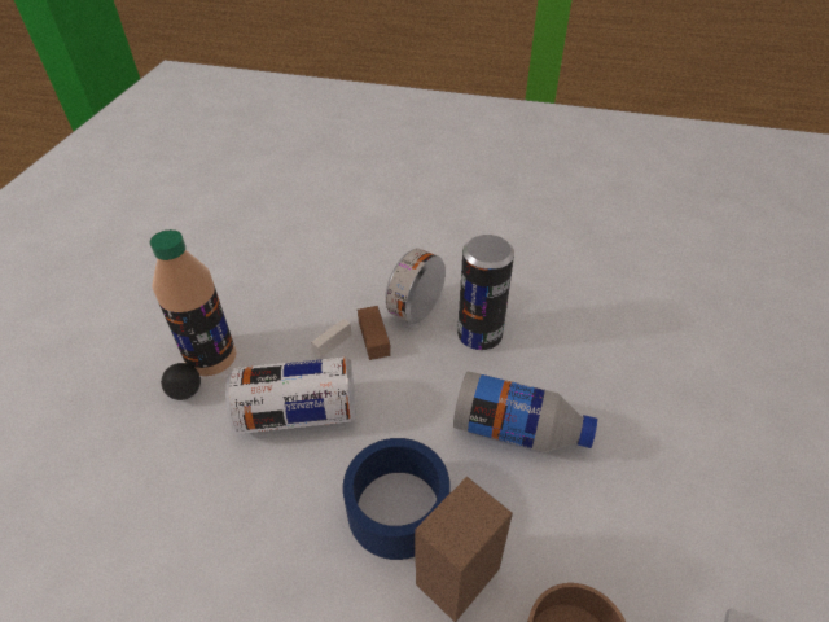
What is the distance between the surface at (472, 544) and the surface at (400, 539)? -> 9.2 cm
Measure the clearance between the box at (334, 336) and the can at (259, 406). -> 3.9 cm
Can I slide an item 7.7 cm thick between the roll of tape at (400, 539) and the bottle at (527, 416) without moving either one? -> no
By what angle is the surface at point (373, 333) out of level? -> 1°
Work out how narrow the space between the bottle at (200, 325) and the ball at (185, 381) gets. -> 0.5 cm
